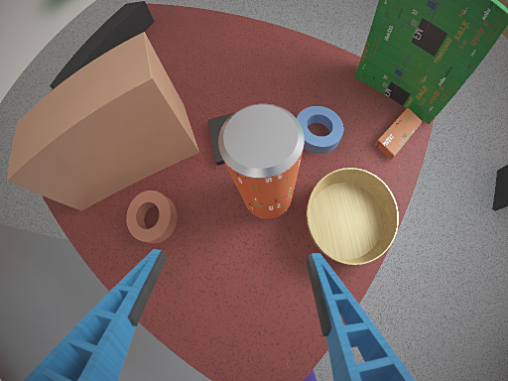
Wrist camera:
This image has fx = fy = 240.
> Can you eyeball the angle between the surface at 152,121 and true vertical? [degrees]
0°
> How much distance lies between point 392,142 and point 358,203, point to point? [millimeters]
95 millimetres
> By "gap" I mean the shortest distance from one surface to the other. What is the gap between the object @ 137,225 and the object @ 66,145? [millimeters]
28 millimetres
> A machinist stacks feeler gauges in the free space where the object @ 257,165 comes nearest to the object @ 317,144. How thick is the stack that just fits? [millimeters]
48 millimetres
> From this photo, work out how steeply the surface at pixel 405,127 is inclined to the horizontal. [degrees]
0°
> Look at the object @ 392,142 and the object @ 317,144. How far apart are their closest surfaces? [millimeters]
47 millimetres
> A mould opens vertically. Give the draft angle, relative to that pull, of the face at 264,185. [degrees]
0°
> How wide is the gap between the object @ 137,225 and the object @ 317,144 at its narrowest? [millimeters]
168 millimetres
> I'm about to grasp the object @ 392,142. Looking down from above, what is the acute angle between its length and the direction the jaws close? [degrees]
41°
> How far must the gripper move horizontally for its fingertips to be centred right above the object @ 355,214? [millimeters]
107 millimetres
